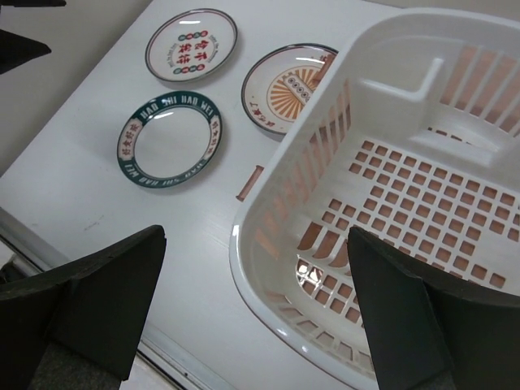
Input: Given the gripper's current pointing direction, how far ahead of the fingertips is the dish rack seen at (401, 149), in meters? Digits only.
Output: 0.273
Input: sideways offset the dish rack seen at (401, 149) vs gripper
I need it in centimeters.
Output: 20.4 right
